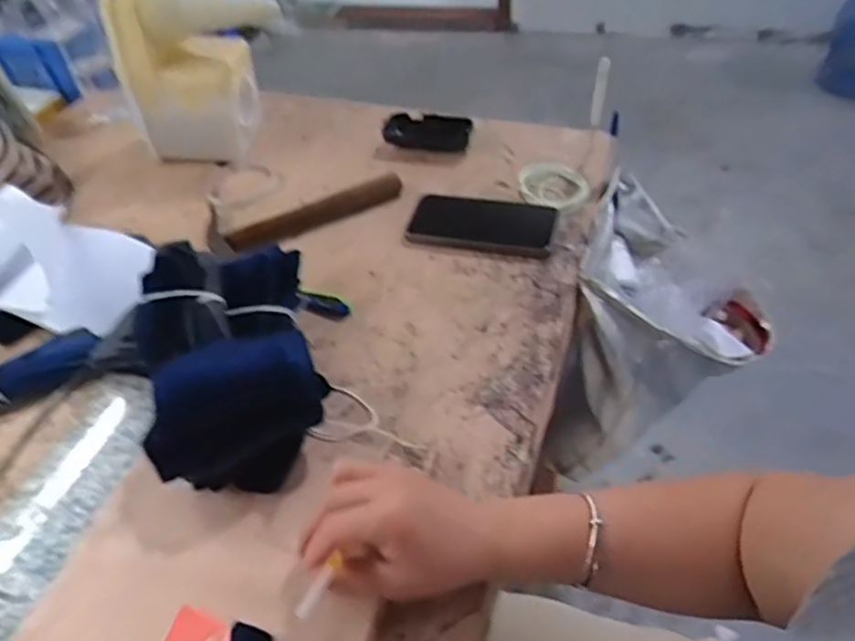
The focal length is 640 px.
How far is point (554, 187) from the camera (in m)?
0.722
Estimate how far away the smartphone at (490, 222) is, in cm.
69.2
